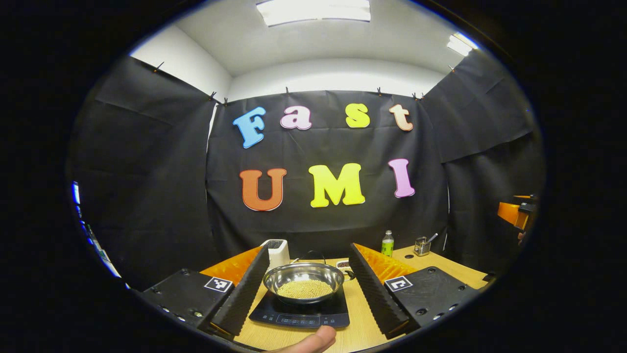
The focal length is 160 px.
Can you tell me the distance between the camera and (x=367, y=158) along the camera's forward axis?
1.055 meters

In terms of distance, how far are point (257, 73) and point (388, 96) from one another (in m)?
1.520

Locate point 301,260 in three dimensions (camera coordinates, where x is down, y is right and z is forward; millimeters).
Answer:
(564, -62, 843)

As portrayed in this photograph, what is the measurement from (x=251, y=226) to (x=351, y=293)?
0.769 metres

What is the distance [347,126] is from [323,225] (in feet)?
2.728

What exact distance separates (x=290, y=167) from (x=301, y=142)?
0.725ft

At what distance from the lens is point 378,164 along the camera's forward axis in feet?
3.383

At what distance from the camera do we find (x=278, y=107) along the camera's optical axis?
46.03 inches

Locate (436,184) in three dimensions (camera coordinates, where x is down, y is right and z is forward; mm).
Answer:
(45, 989, 955)

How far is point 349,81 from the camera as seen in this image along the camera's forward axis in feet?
4.133

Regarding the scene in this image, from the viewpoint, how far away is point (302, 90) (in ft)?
4.078

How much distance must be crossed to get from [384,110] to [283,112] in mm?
868

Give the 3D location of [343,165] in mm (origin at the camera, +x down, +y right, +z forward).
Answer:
(-106, 215, 1050)

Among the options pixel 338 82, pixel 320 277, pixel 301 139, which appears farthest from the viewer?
pixel 338 82

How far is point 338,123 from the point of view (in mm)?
1123

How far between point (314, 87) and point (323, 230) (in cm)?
139.4

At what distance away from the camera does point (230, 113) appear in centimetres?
115.2

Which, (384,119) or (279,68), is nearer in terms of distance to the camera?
(384,119)

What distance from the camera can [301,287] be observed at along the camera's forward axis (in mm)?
430

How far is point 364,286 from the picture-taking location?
0.084m

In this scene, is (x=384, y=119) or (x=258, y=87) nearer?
(x=384, y=119)

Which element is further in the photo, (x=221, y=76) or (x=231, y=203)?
(x=221, y=76)

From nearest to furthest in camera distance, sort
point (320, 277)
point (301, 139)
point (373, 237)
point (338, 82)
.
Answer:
point (320, 277) < point (373, 237) < point (301, 139) < point (338, 82)
